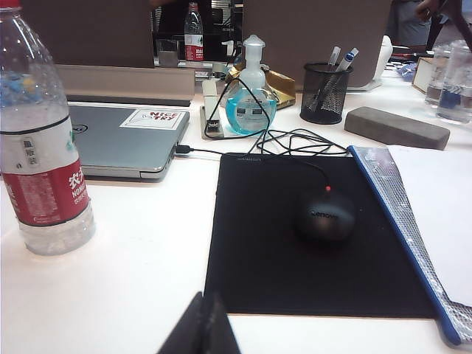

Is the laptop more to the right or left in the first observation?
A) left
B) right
A
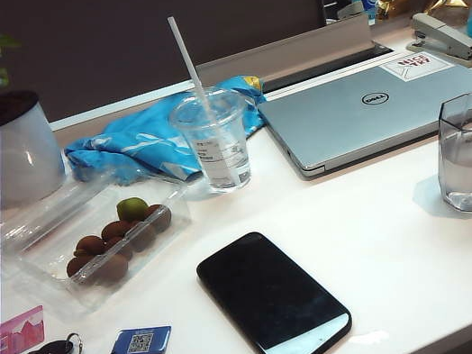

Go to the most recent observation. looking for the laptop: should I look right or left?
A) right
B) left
A
